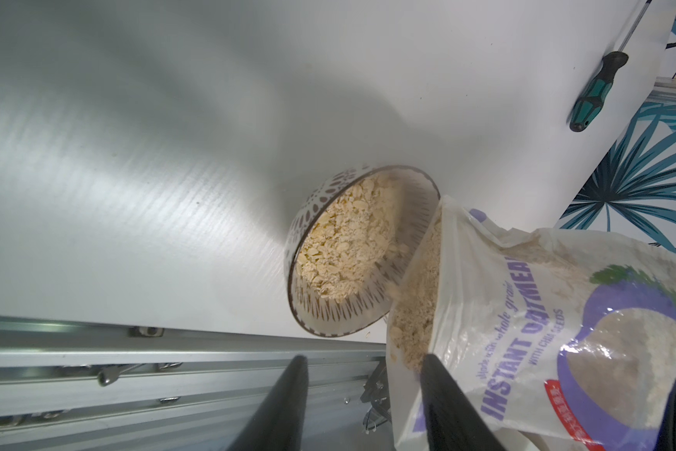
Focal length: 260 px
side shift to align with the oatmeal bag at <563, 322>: right by 9 centimetres
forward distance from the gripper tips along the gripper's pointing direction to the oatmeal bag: 3 centimetres
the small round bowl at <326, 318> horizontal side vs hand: left
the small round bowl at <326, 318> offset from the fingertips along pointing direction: 7 centimetres
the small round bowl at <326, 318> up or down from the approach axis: down
